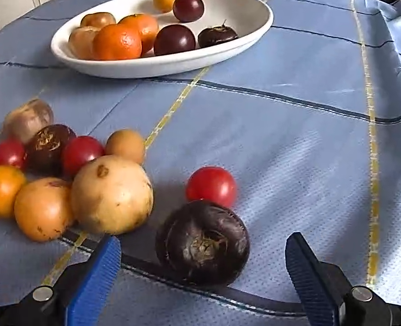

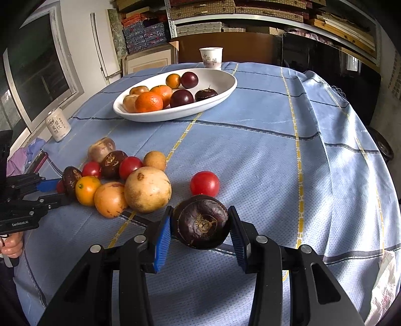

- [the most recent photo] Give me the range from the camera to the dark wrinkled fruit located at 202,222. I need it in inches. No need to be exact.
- 4 inches.
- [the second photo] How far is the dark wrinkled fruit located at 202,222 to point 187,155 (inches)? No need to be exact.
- 4 inches.
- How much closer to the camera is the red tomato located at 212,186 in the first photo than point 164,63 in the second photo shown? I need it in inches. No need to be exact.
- 38 inches.
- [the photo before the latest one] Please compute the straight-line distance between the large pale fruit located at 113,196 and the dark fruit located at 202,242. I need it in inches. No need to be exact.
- 2 inches.
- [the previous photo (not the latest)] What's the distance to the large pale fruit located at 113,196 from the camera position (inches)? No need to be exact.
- 5 inches.
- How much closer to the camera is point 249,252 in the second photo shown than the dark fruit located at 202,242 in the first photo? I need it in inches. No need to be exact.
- 2 inches.
